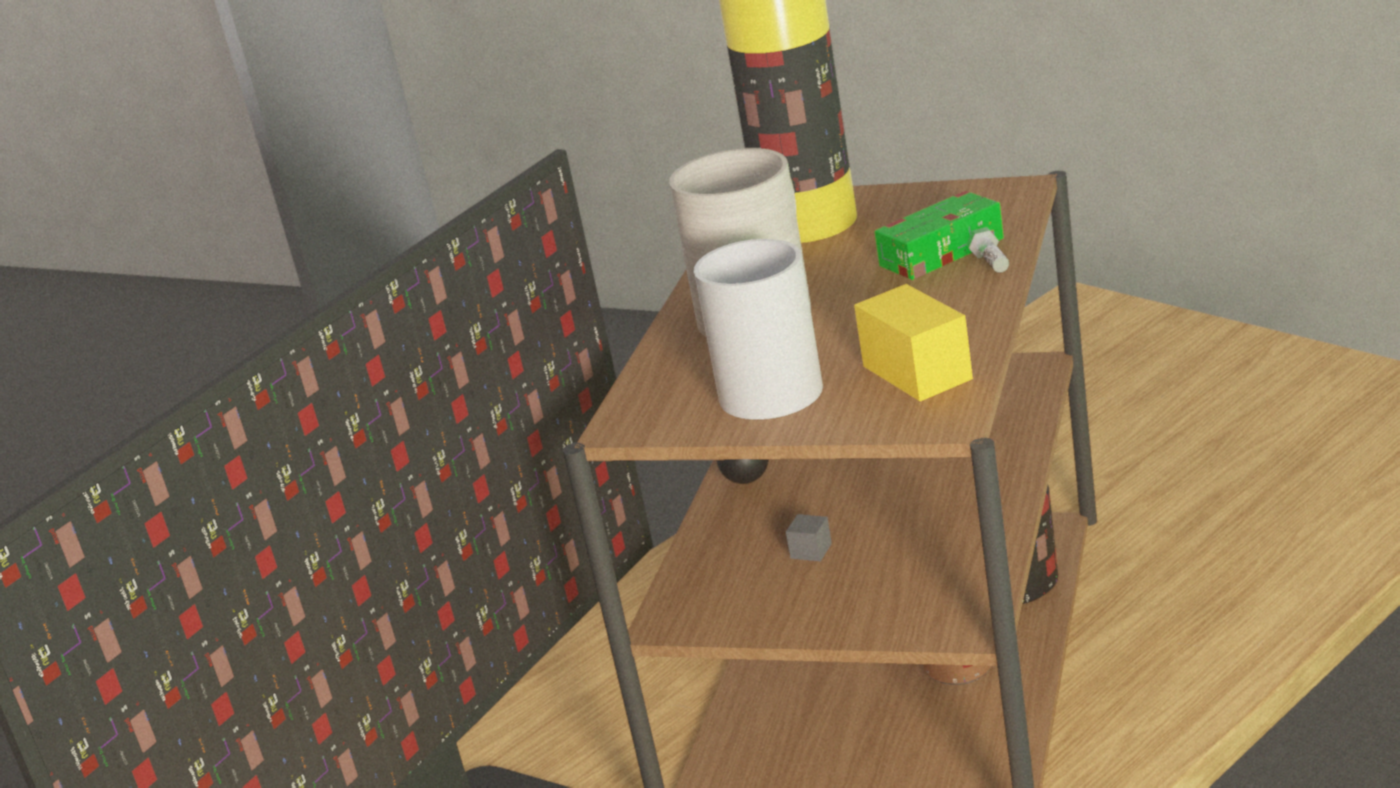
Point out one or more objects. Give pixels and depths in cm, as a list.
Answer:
- mug (759, 328): 115.0 cm
- block (913, 342): 114.6 cm

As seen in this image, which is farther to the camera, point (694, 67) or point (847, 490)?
point (694, 67)

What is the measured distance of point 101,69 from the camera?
441.0 centimetres

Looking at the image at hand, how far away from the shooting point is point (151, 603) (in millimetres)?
1030

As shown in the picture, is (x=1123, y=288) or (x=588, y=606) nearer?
(x=588, y=606)

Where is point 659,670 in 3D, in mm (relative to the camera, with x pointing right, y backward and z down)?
(-32, -1506, 222)

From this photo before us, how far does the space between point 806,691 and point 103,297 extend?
357.4cm

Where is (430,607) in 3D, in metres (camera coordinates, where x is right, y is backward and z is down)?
(-0.176, -1.229, 0.140)

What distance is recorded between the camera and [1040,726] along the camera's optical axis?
1.350 meters

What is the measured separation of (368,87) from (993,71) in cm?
136.2

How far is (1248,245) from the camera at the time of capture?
329.5cm

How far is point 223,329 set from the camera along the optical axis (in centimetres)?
431.3

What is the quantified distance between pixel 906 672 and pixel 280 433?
21.95 inches

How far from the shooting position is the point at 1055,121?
3348mm

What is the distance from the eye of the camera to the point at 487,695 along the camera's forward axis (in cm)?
129.1

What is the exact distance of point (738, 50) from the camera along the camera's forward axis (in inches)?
53.34

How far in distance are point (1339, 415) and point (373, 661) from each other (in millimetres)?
920

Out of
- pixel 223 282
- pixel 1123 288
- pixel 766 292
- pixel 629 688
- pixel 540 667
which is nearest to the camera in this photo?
pixel 766 292
